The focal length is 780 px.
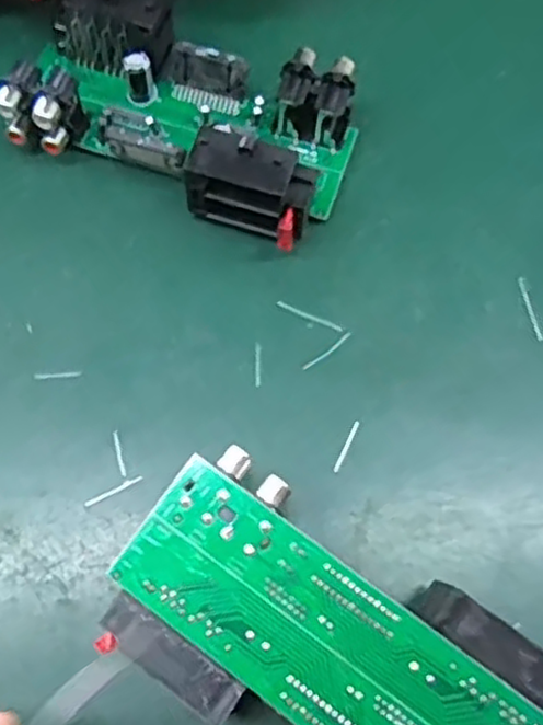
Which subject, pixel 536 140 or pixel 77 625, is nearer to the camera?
pixel 77 625

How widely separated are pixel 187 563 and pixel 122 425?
6.2 cm

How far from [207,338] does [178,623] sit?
3.80 inches

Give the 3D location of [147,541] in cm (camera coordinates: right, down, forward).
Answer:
(-3.3, 4.8, 20.8)

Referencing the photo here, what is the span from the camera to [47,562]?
0.782 ft

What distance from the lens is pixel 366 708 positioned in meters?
0.20

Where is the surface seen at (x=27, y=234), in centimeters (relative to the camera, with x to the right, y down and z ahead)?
(-8.6, -4.5, 27.2)

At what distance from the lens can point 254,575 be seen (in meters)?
0.21

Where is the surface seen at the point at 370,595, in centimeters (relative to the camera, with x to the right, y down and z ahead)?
(2.6, 6.2, 20.7)

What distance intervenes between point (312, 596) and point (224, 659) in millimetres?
28

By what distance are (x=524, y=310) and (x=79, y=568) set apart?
17.2 centimetres

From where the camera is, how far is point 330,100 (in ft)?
0.88

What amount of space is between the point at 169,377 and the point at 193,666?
9.3cm

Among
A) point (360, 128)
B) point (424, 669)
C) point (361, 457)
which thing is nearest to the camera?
point (424, 669)

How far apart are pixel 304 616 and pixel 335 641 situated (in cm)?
1.0

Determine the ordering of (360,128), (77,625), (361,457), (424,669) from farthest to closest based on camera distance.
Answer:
1. (360,128)
2. (361,457)
3. (77,625)
4. (424,669)

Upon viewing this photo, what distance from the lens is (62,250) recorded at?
0.27 metres

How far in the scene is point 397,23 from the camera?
0.32 meters

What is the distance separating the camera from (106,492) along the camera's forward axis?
0.808ft

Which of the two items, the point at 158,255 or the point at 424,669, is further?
the point at 158,255

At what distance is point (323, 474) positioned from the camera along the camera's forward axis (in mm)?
253

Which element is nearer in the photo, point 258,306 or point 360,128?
point 258,306

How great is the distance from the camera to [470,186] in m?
0.29
